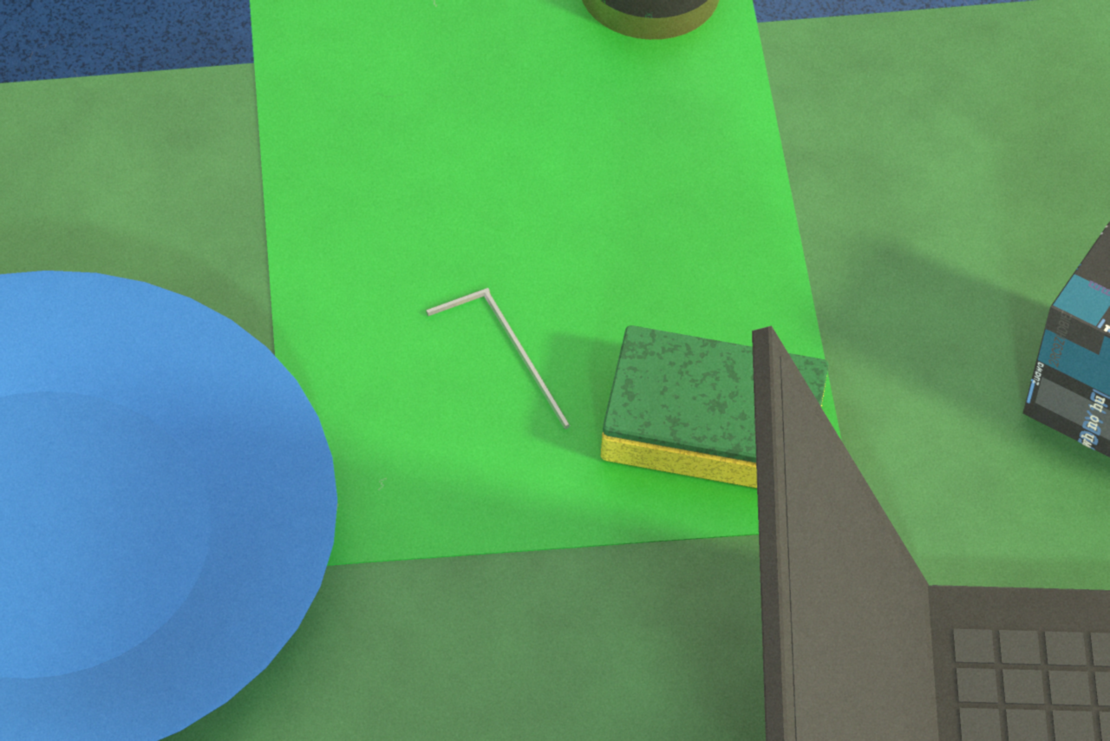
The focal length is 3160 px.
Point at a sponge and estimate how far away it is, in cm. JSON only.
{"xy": [688, 405], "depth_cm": 135.5}
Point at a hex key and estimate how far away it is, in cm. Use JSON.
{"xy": [513, 340], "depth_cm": 140.1}
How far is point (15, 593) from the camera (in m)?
1.310
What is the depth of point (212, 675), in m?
1.275
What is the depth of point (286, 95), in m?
1.488
